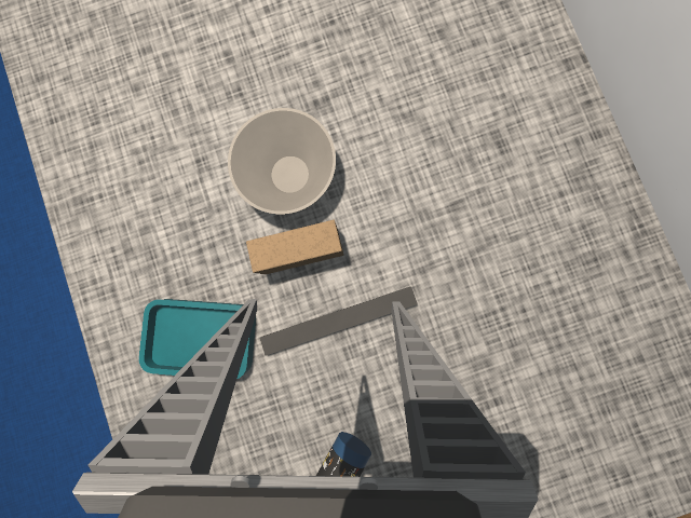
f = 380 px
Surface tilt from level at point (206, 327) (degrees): 0
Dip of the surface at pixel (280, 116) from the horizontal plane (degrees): 56
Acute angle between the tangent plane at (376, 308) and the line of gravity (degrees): 90
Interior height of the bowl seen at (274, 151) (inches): 2.2
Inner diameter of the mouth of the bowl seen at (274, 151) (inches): 4.8
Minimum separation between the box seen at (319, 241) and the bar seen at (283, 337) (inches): 2.6
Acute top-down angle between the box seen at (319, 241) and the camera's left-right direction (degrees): 14
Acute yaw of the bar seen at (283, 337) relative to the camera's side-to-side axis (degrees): 19
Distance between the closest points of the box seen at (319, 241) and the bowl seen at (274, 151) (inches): 0.8
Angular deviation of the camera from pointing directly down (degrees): 5
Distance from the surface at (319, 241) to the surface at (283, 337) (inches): 5.4
